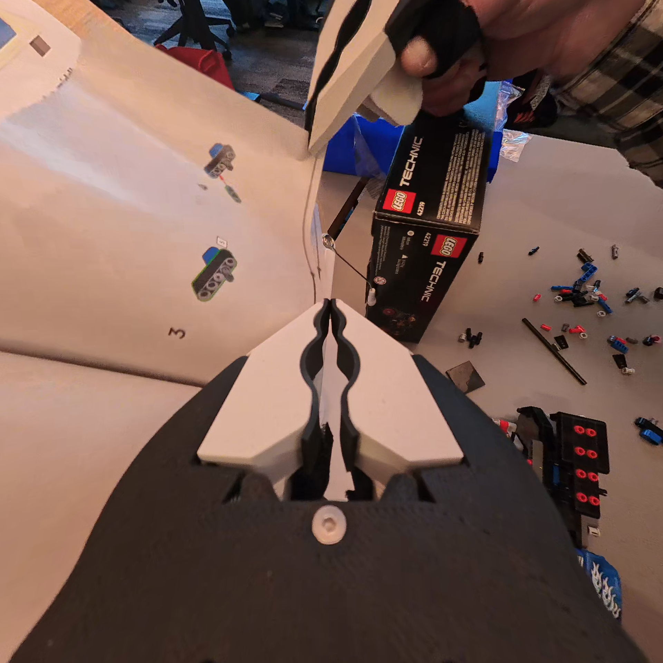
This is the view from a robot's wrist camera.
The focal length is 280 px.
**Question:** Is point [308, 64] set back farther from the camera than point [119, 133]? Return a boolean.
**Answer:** True

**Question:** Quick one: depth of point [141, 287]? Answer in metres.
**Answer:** 0.108 m

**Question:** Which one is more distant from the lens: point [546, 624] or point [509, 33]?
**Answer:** Point [509, 33]

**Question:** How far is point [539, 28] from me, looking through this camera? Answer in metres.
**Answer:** 0.168 m

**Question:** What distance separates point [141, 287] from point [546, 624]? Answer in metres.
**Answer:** 0.138 m

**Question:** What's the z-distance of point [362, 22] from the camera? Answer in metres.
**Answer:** 0.158 m

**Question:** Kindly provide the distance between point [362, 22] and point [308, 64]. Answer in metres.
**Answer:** 2.595 m

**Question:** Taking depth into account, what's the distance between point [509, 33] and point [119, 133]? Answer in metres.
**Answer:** 0.227 m

